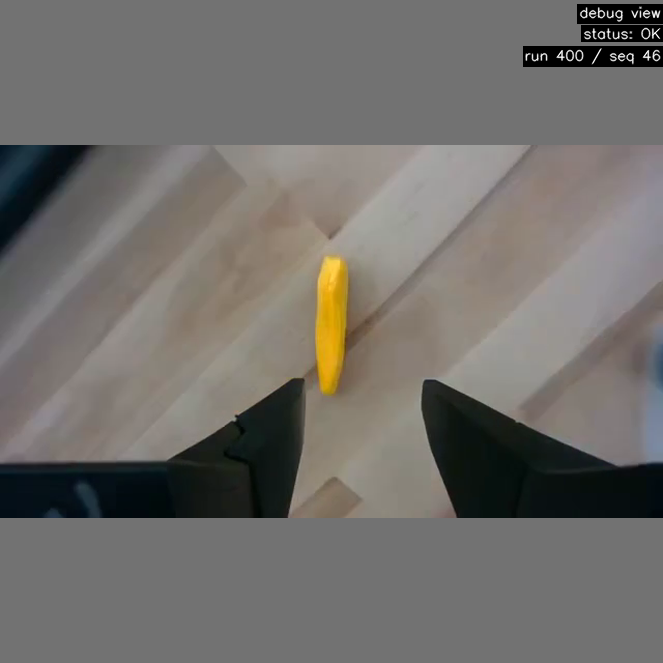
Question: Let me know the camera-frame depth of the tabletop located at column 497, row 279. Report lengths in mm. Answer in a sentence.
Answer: The camera sees the tabletop located at column 497, row 279 at a depth of 170 mm.

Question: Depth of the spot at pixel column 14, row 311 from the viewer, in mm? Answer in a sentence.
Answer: The estimated depth of the spot at pixel column 14, row 311 from the camera is 159 mm.

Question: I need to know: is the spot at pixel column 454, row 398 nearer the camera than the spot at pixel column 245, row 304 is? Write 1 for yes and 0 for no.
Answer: 1

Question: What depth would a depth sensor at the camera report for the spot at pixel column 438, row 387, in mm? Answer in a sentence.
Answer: Along the camera's viewing axis, the spot at pixel column 438, row 387 is 99 mm out.

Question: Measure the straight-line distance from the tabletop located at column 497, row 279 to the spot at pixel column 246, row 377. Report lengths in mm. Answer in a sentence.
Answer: distance from the tabletop located at column 497, row 279 to the spot at pixel column 246, row 377 is roughly 137 mm

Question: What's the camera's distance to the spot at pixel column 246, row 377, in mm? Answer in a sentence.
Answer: The distance from the camera to the spot at pixel column 246, row 377 is 172 mm.

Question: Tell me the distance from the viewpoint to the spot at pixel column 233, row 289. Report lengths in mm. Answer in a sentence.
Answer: The range from the camera to the spot at pixel column 233, row 289 is 163 mm.

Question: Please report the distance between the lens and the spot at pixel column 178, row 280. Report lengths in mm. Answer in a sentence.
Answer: As far as I can tell, the spot at pixel column 178, row 280 is 161 mm from the camera.

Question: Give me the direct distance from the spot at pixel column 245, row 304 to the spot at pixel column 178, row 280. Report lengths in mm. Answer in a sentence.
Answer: Measured point to point, the spot at pixel column 245, row 304 and the spot at pixel column 178, row 280 are 33 mm apart.

